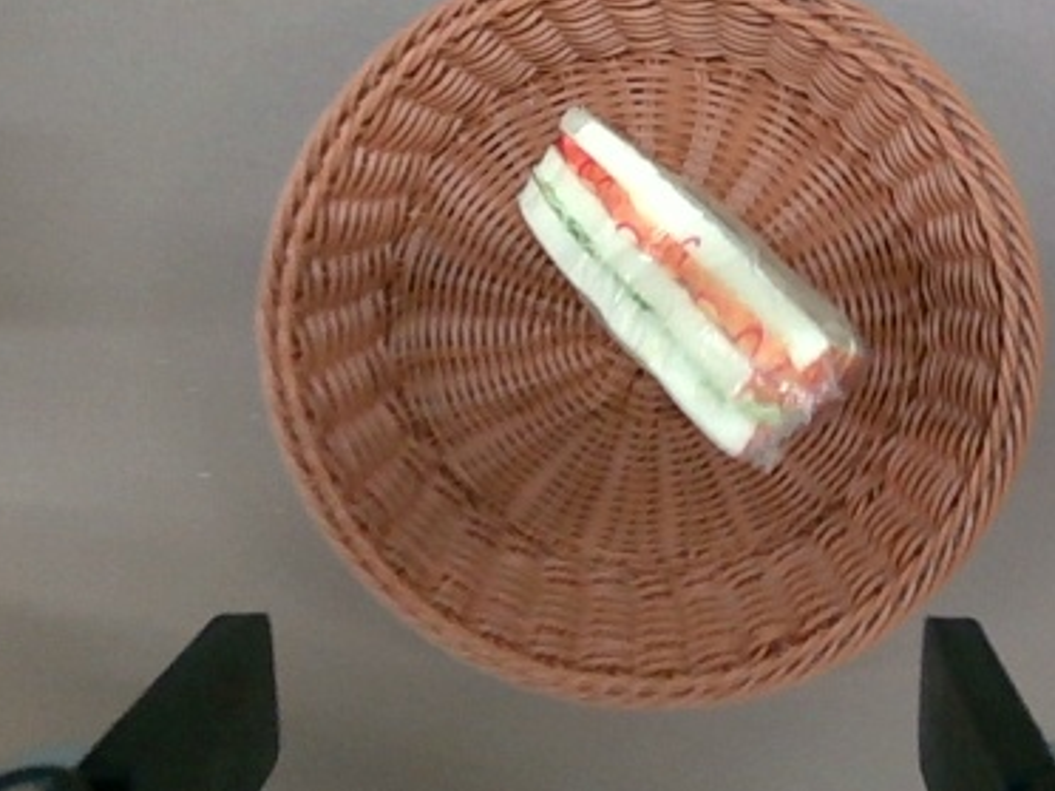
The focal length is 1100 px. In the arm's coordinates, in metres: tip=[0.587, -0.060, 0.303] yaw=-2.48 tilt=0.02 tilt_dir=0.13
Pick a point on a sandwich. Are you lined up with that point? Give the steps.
Sandwich: pixel (687, 287)
Spot straight below the gripper: (659, 350)
Offset right in the picture ≈ 0.009 m
Offset up in the picture ≈ 0.020 m
Picture right, in the arm's axes = (cos(yaw), sin(yaw)) = (cos(-2.48), sin(-2.48)) = (-0.789, -0.614)
Picture up, in the arm's axes = (-sin(yaw), cos(yaw)) = (0.614, -0.789)
Move = offset right × picture right + offset up × picture up = 0.009 × (-0.789, -0.614) + 0.020 × (0.614, -0.789) = (0.005, -0.021) m
New position = tip + move = (0.587, -0.060) + (0.005, -0.021) = (0.592, -0.081) m
Length of the move = √(0.005² + (-0.021)²) = 0.022 m
Lined up (within 0.02 m)? 0.022 ≥ 0.02, so no
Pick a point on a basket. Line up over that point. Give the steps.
Basket: pixel (398, 438)
Spot straight below the gripper: (659, 350)
Offset right in the picture ≈ -0.113 m
Offset up in the picture ≈ -0.057 m
Picture right, in the arm's axes = (cos(yaw), sin(yaw)) = (cos(-2.48), sin(-2.48)) = (-0.789, -0.614)
Picture up, in the arm's axes = (-sin(yaw), cos(yaw)) = (0.614, -0.789)
Move = offset right × picture right + offset up × picture up = -0.113 × (-0.789, -0.614) + (-0.057) × (0.614, -0.789) = (0.054, 0.114) m
New position = tip + move = (0.587, -0.060) + (0.054, 0.114) = (0.641, 0.054) m
Length of the move = √(0.054² + 0.114²) = 0.126 m
Already lined up (within 0.02 m)? 0.126 ≥ 0.02, so no
